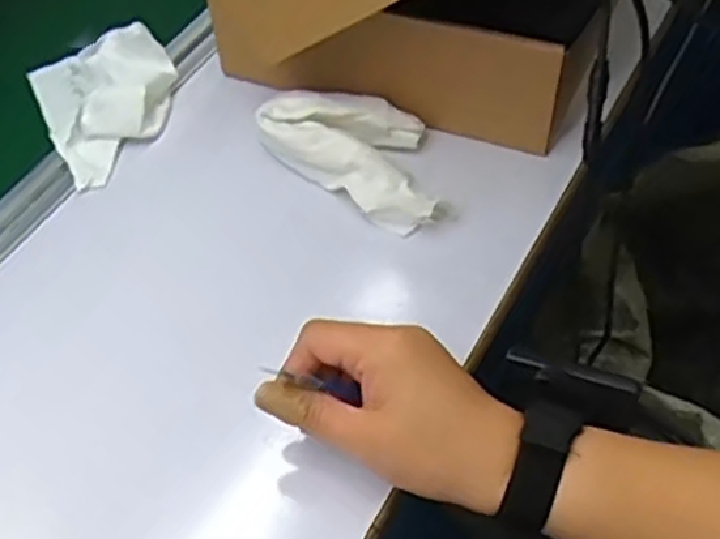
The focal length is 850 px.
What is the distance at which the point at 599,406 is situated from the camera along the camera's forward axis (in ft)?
1.386

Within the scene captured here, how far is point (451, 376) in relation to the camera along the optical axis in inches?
16.07

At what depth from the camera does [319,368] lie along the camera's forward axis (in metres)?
0.421

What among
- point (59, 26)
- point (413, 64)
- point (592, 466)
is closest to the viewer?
point (592, 466)

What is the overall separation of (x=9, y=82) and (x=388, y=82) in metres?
0.614

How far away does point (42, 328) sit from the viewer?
69.7 centimetres

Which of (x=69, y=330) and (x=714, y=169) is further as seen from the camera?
(x=714, y=169)

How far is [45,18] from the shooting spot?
997 millimetres

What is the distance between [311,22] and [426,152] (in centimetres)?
11.6

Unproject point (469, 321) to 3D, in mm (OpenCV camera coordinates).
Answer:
(87, 42, 681)

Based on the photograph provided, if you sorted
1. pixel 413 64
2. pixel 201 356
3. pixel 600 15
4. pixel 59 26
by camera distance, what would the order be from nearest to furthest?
pixel 600 15
pixel 413 64
pixel 201 356
pixel 59 26

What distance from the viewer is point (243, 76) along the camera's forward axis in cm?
64.2

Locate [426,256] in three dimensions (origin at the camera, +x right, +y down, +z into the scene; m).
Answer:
(0.051, -0.009, 0.658)

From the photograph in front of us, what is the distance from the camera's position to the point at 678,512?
1.210ft

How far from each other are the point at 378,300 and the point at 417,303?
3.2 centimetres

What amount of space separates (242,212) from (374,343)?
0.308 meters

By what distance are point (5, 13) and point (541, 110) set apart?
689 millimetres

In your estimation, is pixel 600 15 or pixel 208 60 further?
pixel 208 60

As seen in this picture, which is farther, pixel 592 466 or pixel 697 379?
pixel 697 379

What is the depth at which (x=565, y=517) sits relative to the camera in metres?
0.387

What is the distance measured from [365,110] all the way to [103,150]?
18.4 cm

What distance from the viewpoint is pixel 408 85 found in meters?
0.600

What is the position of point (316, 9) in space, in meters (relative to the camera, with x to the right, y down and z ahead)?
(-0.029, -0.171, 0.582)
